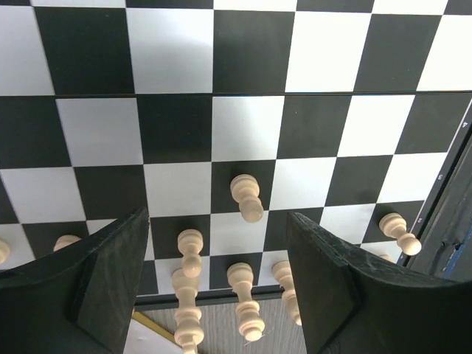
### The board seen at x=98, y=107 sideways from the fingers: how far? No need to be exact.
Left by 0.05 m

### Operator check: the pale chessmen seen at x=243, y=184 left or right of TCP?
Right

### From the fingertips, how far forward (along the gripper axis) is the board seen at x=98, y=107? No need to be exact.
0.04 m

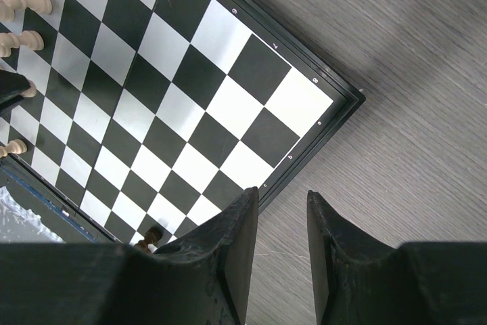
### The pale chessmen seen at x=16, y=147 sideways from the fingers: how far? No need to be exact.
Left by 0.29 m

### From the fingertips, how far forward (along the gripper axis) is the pale chessmen seen at x=16, y=147? No need to be exact.
0.13 m

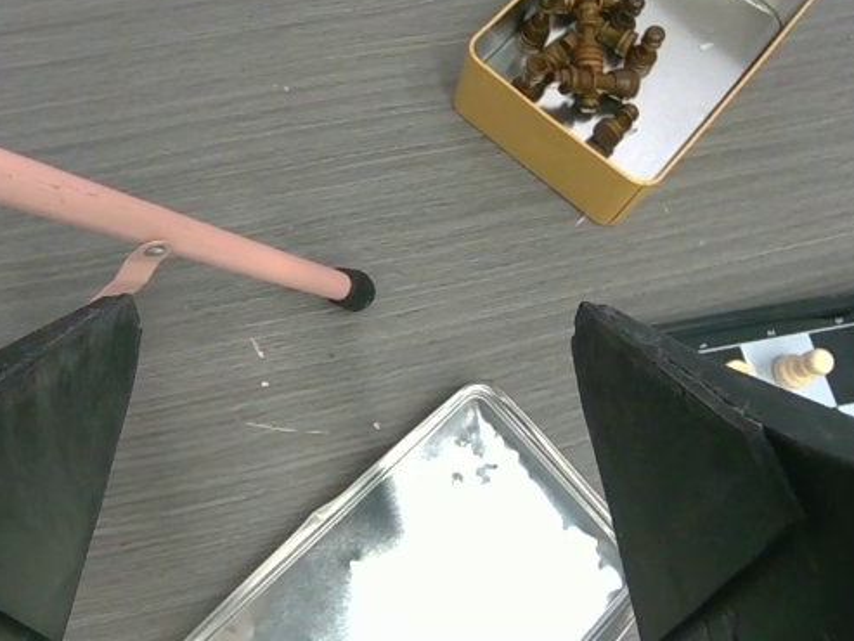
### The pale chessmen seen at x=802, y=368 sideways from the fingers: how far? No need to be exact.
Right by 0.20 m

### From the fingertips, how far forward (along the gripper axis) is the pale chessmen seen at x=802, y=368? No need to be exact.
0.08 m

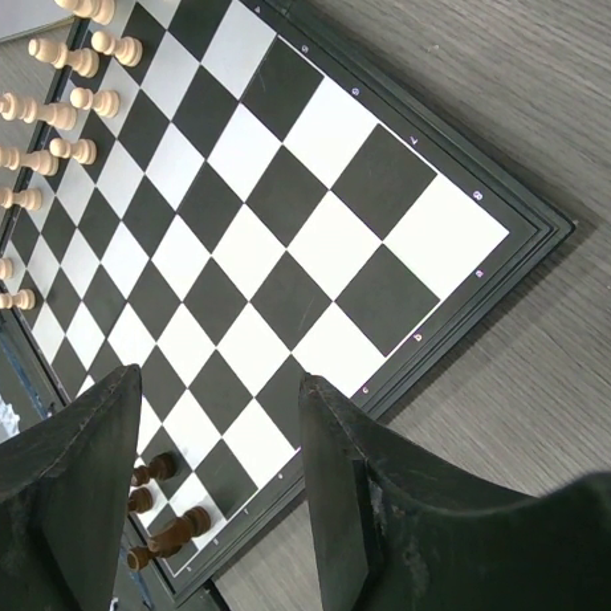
### The pale chessmen seen at x=49, y=52 sideways from the fingers: how far? No need to be exact.
Left by 0.10 m

### From the fingertips, how far forward (along the gripper axis) is the pale chessmen seen at x=49, y=52? No need to be exact.
0.26 m

